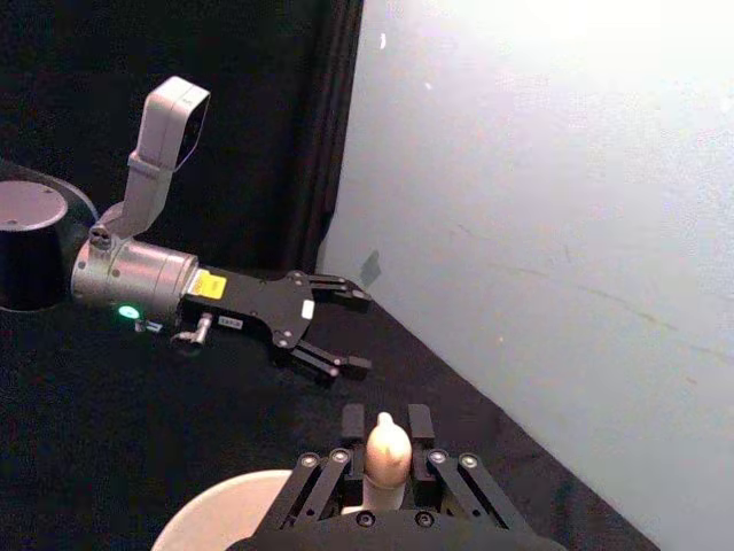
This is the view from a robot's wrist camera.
Need depth of pixel x=396, y=309 from the camera. A rough figure will do. Write numbers in words. -> Seventy-seven centimetres.
Am I right that pixel x=372, y=242 is closer to the camera than pixel x=637, y=144, or not? Answer yes or no. -> No.
Report the point-to-point distance between pixel x=372, y=242 and pixel x=333, y=185. A rough figure will do. Write numbers in words. -> Twenty-one centimetres.
quick check: pixel x=646, y=180 or pixel x=548, y=230 closer to cam? -> Pixel x=646, y=180.
